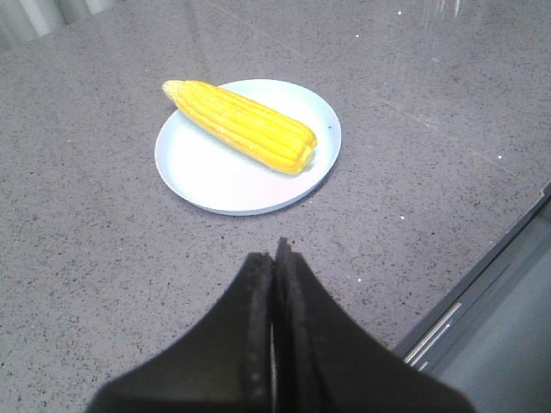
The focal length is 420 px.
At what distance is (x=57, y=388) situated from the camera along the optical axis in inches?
11.62

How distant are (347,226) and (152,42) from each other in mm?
393

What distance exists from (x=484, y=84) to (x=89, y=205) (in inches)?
16.80

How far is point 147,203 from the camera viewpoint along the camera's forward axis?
0.395 metres

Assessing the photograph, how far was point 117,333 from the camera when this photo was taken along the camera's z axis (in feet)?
1.041

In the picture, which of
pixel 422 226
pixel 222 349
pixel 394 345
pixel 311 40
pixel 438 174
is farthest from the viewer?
pixel 311 40

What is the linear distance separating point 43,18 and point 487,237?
2.098 feet

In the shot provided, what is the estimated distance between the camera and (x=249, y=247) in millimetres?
355

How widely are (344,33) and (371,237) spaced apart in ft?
1.039

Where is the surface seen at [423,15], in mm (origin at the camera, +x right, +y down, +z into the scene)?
(194, -227, 562)

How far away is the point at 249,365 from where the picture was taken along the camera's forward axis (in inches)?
2.60

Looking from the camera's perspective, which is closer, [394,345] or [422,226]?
[394,345]

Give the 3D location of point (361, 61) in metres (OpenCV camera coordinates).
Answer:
(0.102, -0.152, 0.510)

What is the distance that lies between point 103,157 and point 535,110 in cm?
44.3

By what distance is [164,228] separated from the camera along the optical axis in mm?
375

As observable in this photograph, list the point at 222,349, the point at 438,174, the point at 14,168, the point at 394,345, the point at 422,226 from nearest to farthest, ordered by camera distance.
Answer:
the point at 222,349
the point at 394,345
the point at 422,226
the point at 438,174
the point at 14,168

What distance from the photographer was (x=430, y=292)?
317 mm

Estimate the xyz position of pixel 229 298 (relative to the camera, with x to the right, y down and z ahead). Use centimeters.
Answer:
(-1.0, 2.4, 9.2)

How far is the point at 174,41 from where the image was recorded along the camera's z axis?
577mm

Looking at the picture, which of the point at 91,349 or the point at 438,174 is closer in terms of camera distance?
the point at 91,349

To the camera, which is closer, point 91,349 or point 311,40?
point 91,349

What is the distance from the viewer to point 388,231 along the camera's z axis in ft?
1.159

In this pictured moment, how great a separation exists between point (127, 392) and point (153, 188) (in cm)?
36.4
